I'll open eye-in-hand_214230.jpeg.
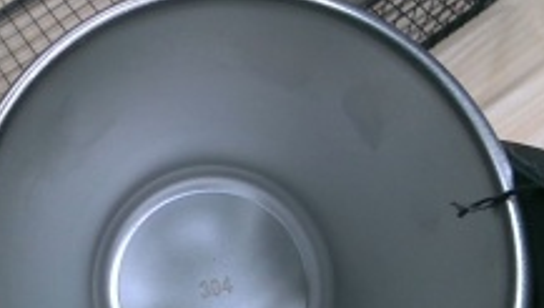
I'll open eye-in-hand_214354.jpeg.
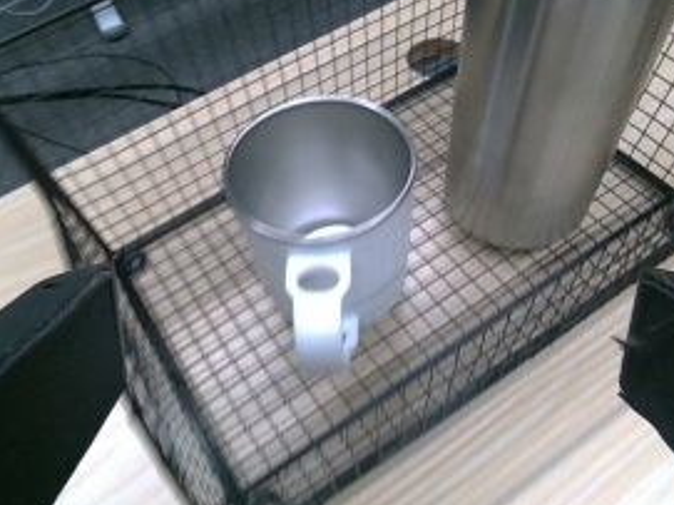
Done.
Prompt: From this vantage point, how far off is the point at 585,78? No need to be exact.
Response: 224 millimetres.

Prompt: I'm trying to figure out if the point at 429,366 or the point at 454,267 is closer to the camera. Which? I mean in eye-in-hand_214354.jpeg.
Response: The point at 429,366.

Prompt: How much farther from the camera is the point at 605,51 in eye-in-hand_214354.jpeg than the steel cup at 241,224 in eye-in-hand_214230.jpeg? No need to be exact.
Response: 96 millimetres.

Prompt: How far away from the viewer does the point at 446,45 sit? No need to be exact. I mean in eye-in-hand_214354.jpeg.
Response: 450 millimetres.

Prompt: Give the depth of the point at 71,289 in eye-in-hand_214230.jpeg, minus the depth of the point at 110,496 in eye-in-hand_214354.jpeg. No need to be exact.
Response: -178 millimetres.

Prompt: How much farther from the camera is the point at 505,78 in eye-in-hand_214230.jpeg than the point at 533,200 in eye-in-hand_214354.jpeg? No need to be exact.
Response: 70 millimetres.

